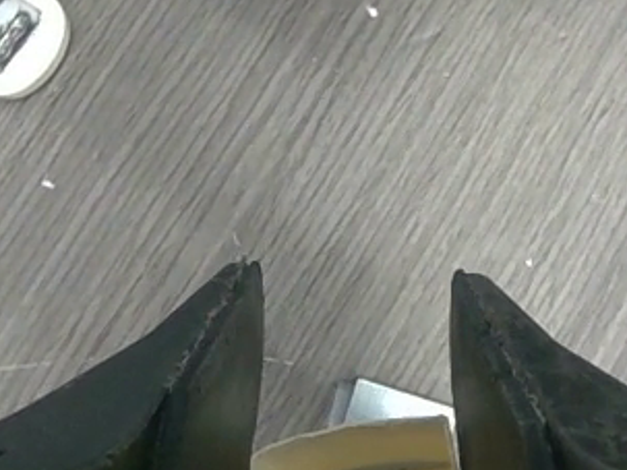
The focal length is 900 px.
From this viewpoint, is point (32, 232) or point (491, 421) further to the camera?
point (32, 232)

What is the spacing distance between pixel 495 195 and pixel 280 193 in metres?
0.056

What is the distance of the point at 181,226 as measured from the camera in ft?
0.755

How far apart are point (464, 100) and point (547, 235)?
4.1 centimetres

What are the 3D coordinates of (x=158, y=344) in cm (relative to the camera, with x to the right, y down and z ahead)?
(-1.8, 1.3, 10.8)

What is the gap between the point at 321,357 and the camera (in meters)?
0.227

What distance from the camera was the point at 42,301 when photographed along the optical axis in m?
0.229

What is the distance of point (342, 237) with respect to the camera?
23.0 cm

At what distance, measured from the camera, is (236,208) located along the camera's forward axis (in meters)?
0.231

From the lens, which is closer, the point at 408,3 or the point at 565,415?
the point at 565,415

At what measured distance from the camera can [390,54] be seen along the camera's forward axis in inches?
9.21

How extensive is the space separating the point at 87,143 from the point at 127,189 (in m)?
0.016

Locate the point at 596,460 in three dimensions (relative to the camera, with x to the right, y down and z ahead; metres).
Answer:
(0.022, 0.017, 0.068)

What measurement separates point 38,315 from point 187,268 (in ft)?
0.126

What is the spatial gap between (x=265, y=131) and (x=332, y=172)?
0.066 ft

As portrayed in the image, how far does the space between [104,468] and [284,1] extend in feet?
0.608

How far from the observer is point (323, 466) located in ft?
0.477

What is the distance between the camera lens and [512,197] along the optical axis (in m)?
0.231

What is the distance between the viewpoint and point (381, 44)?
23.4cm

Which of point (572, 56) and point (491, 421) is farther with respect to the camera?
point (572, 56)

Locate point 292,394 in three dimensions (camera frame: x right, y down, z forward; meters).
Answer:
(-0.005, 0.039, 0.227)
